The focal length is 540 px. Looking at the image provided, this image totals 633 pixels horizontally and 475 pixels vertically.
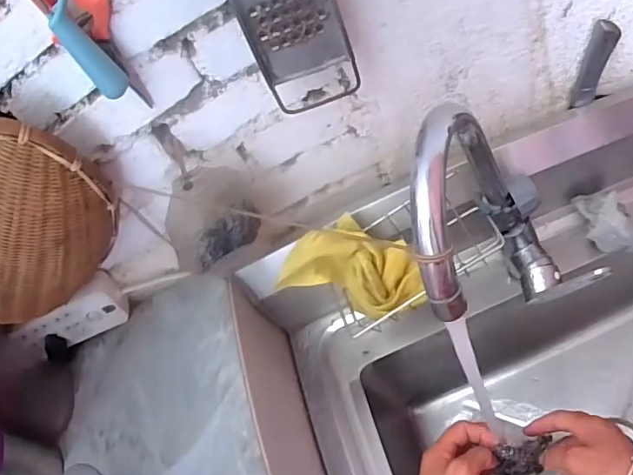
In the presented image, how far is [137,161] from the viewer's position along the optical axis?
1.741 feet

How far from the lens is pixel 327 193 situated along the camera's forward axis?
2.048 feet

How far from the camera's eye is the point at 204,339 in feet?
1.948

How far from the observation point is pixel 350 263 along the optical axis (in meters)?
0.551

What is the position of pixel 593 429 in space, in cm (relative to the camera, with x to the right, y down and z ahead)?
(23.4, 16.9, 39.7)

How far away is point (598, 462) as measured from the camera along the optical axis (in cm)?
36.8

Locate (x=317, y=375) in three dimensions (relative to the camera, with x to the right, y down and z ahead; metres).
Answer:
(-0.003, 0.173, 0.674)

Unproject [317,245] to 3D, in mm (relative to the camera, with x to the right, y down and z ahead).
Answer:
(1, 8, 544)

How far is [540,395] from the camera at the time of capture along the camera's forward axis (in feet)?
2.373

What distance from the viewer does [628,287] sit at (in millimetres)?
706

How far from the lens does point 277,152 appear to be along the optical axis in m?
0.566

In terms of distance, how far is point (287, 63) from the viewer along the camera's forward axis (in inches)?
16.48
